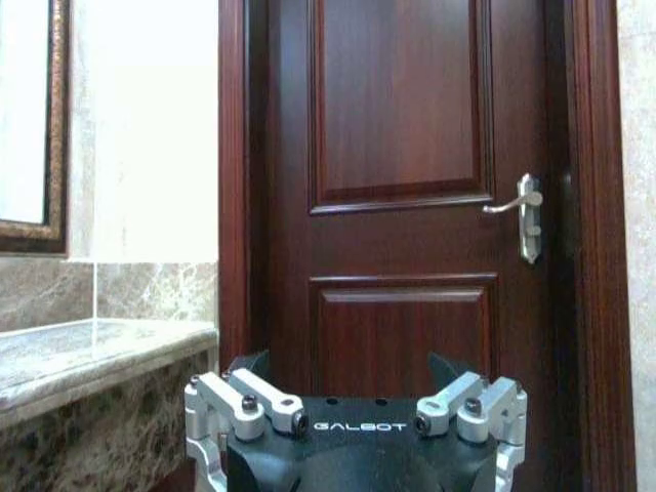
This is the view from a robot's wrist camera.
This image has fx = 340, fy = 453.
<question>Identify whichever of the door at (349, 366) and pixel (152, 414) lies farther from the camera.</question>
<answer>the door at (349, 366)</answer>
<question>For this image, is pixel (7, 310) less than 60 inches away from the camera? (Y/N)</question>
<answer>Y</answer>
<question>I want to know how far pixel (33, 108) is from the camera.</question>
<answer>28.6 inches</answer>
